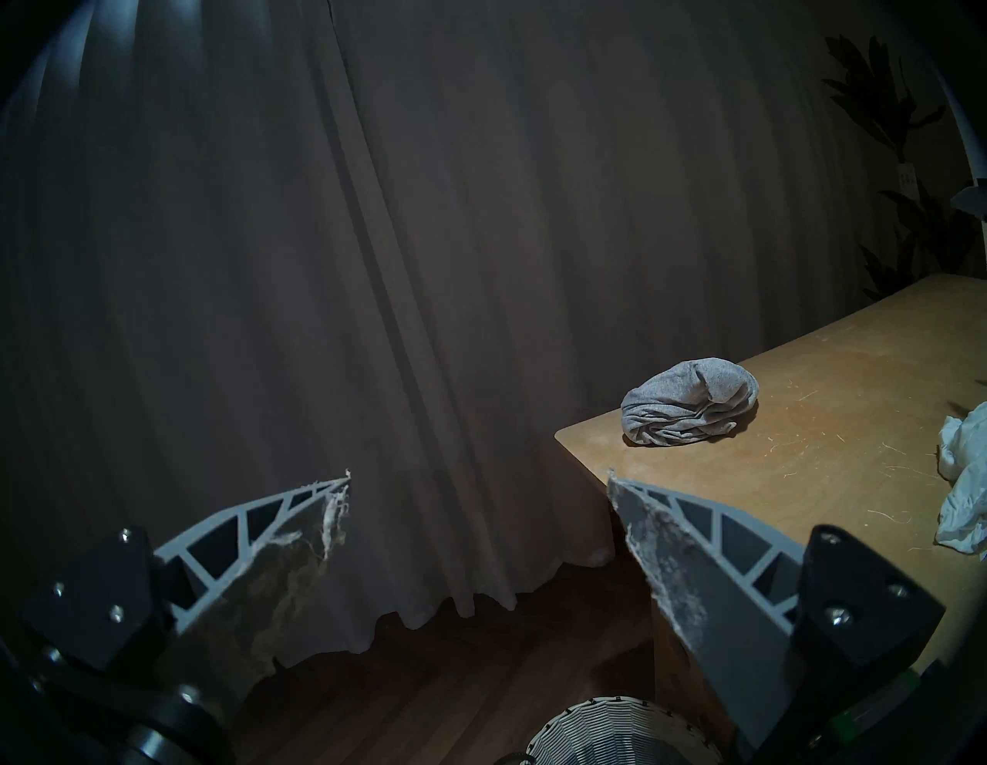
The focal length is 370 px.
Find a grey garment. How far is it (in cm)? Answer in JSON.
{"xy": [690, 402], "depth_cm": 38.3}
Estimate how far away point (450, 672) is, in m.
0.947
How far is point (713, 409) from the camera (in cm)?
38.2
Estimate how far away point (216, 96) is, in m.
0.754
